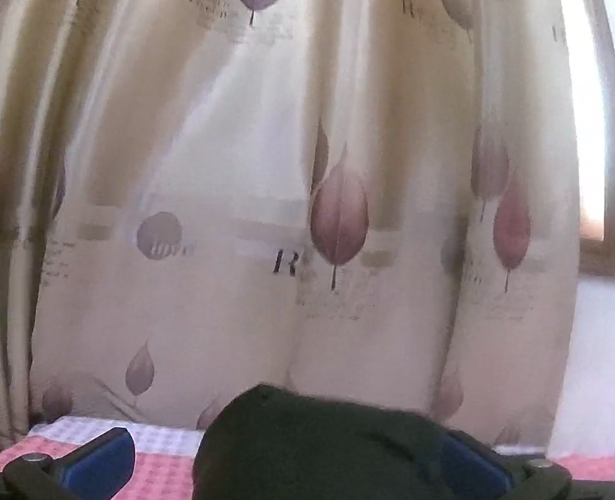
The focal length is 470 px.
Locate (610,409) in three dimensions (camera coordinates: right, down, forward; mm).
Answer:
(600, 285, 737)

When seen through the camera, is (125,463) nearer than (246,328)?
Yes

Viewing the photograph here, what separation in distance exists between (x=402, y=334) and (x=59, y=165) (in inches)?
23.48

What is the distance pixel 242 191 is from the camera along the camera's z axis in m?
0.73

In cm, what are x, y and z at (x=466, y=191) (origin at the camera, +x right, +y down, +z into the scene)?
(24.8, -9.7, 70.4)

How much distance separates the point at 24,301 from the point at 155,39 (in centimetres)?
46.7

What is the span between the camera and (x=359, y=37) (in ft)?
2.18

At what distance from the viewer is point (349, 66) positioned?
0.66 meters

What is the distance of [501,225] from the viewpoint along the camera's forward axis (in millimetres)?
668

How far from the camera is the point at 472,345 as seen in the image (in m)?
0.69

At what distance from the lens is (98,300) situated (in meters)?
0.69

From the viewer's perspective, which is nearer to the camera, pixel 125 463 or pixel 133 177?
pixel 125 463

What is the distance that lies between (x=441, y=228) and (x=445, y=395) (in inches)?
10.40

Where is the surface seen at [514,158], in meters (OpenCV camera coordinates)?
(0.316, -0.150, 0.665)

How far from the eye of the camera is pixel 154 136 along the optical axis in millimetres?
701

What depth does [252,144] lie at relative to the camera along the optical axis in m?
0.73

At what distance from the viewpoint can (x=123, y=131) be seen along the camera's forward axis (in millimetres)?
683

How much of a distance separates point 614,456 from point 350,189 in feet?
2.15

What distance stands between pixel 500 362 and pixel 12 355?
31.27 inches

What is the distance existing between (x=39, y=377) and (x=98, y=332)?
0.430ft

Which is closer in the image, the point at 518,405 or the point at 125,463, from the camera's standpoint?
the point at 125,463
